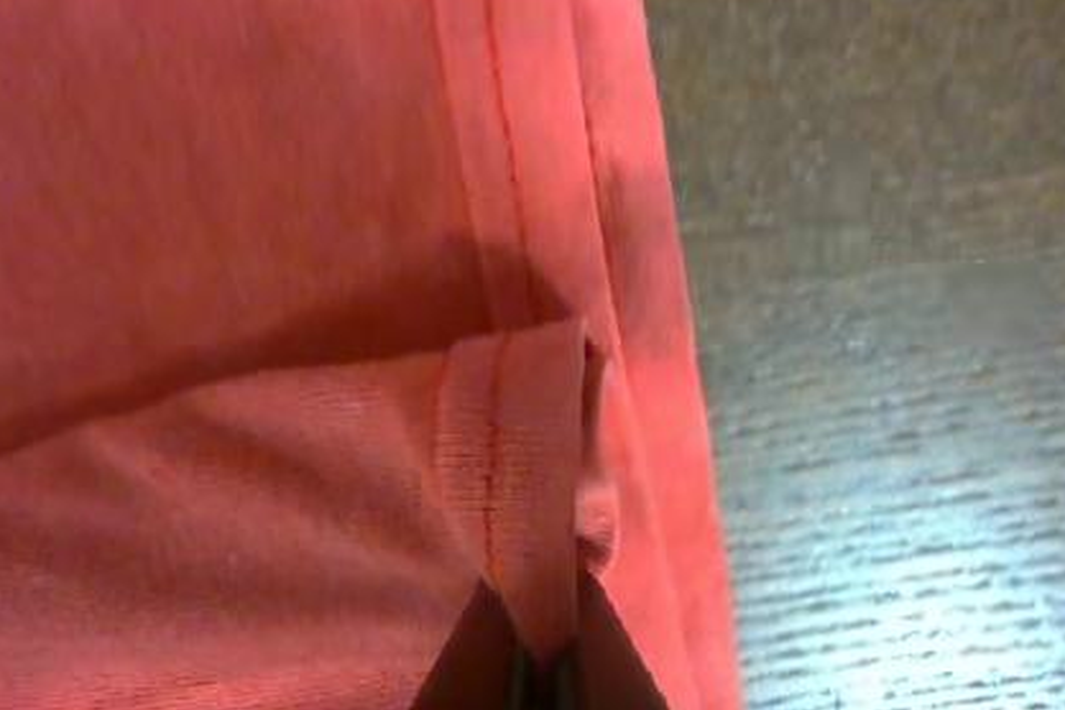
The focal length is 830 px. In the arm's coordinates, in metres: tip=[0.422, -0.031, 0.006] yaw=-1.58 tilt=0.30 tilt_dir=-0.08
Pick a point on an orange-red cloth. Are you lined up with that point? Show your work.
Orange-red cloth: at (195, 131)
Going straight down, the gripper lands at: (533, 554)
Gap right in the image ≈ -0.045 m
Gap up in the image ≈ 0.056 m
Image right, in the arm's axes = (cos(yaw), sin(yaw)) = (cos(-1.58), sin(-1.58)) = (-0.009, -1.000)
Image up, in the arm's axes = (-sin(yaw), cos(yaw)) = (1.000, -0.009)
Move = gap right * image right + gap up * image up = -0.045 * (-0.009, -1.000) + 0.056 * (1.000, -0.009) = (0.056, 0.044) m
New position = tip + move = (0.422, -0.031) + (0.056, 0.044) = (0.478, 0.013) m
Length of the move = sqrt(0.056^2 + 0.044^2) = 0.071 m
Lined up (within 0.02 m)? 0.071 >= 0.02, so no
